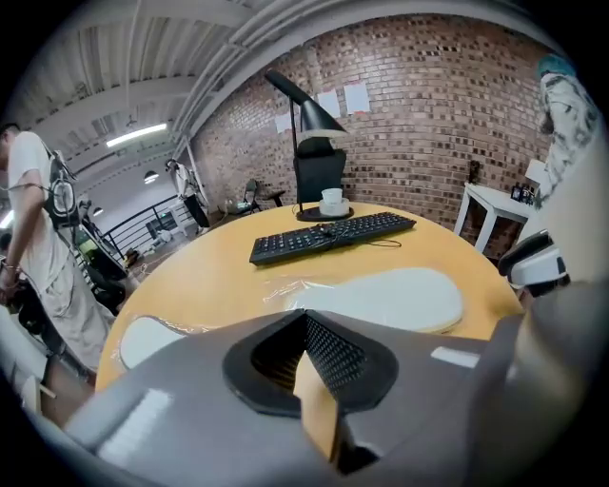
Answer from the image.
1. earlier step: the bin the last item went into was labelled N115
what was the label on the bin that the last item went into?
N115
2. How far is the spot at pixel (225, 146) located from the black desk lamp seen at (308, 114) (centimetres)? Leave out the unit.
286.4
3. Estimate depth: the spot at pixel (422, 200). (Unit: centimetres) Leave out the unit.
111.3
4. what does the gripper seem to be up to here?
handling things on a table
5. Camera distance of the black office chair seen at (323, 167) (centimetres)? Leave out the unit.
116.3
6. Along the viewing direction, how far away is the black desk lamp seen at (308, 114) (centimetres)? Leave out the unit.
33.6
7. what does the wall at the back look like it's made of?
brick
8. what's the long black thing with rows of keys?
a computer keyboard
